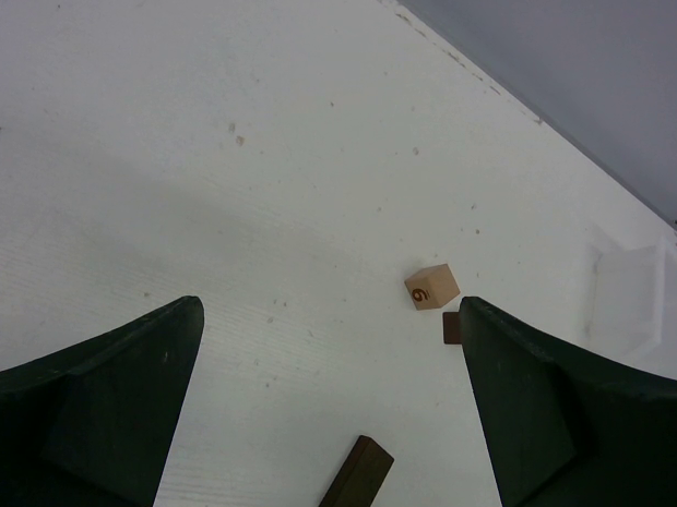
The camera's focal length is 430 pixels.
range to the plank at <356, 492>: 30.4 cm
range to pixel <579, 36>: 47.2 cm
range to the dark block at <451, 328>: 39.7 cm
range to pixel <353, 438>: 32.5 cm
range to pixel <106, 58>: 28.7 cm
